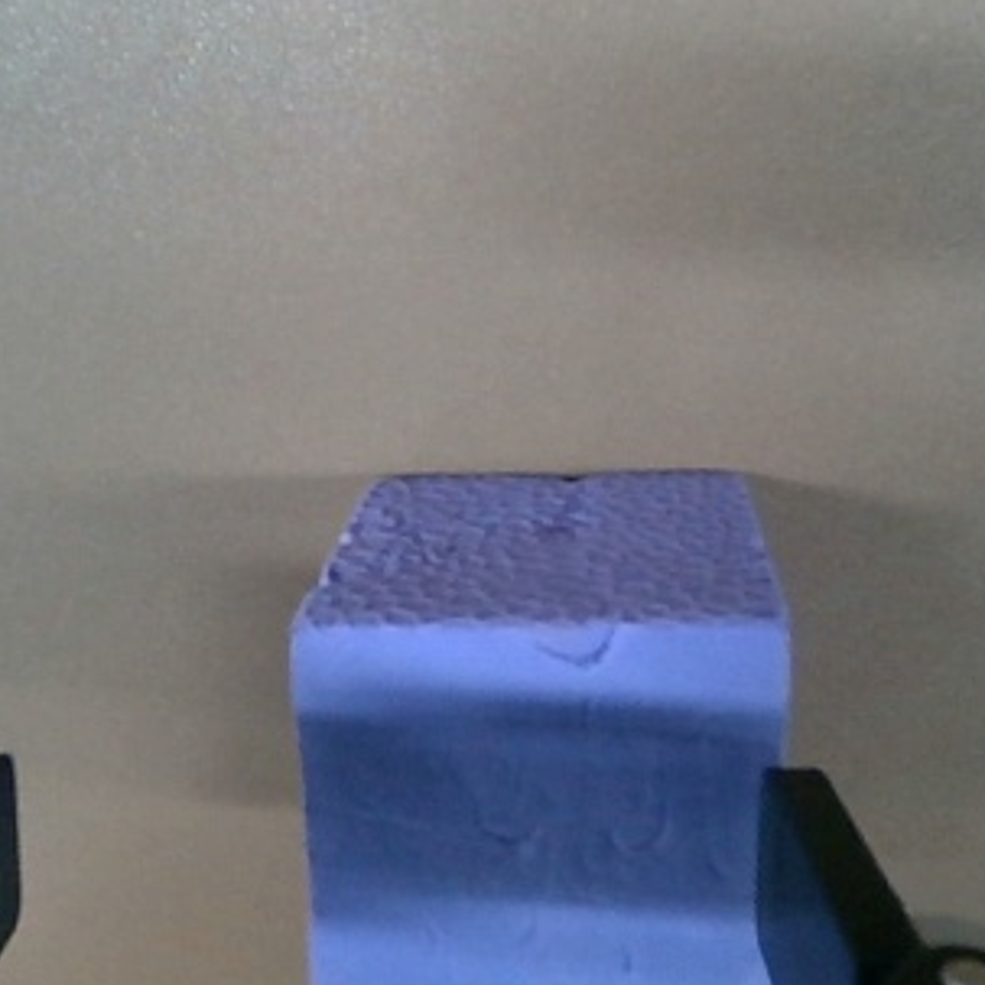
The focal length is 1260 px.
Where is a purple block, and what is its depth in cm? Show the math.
Position in the image: (541, 664)
Edges: (303, 770), (762, 770)
Size in the image = 762 - 303 = 459 px
Real size: about 5.5 cm
Depth = focal length * real size / size in the image = 1260 * 5.5 / 459 = 15.1 cm
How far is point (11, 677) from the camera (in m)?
0.222
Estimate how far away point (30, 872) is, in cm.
23.1
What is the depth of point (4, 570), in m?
0.217
